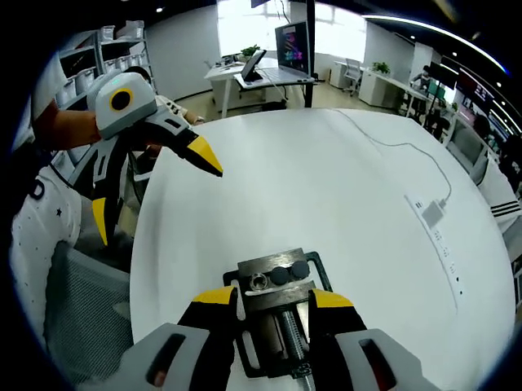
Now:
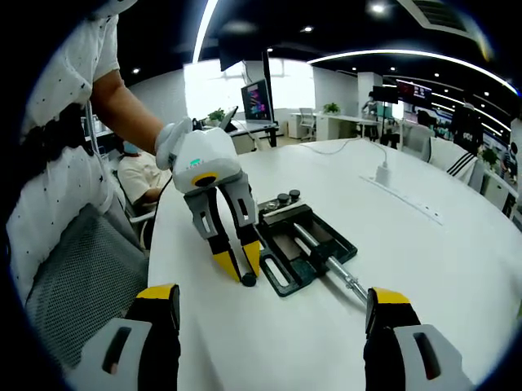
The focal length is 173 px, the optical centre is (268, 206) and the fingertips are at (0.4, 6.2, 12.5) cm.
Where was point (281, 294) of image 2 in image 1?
[248, 375]
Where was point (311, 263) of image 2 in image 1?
[288, 362]
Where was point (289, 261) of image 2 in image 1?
[267, 350]
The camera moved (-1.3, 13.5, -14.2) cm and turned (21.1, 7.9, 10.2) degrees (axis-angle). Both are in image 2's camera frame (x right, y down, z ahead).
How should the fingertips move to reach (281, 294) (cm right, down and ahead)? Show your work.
Match in image 1: (248, 375)
Lens distortion: too large to triangulate
Estimated depth ≈ 18.9 cm
Right of the camera ≈ 1.6 cm
Down from the camera ≈ 10.6 cm
Offset = (right, down, depth) − fingertips = (1.6, 10.6, 18.9) − (0.4, 6.2, 12.5) = (1.2, 4.4, 6.4) cm
If I closed now, would that point be between the fingertips? no
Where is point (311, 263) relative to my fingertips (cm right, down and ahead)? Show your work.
Match in image 1: (288, 362)
Lens distortion: too large to triangulate
Estimated depth ≈ 20.4 cm
Right of the camera ≈ 5.5 cm
Down from the camera ≈ 7.2 cm
Offset = (right, down, depth) − fingertips = (5.5, 7.2, 20.4) − (0.4, 6.2, 12.5) = (5.1, 1.0, 7.9) cm
If I closed now, would that point be between the fingertips? no
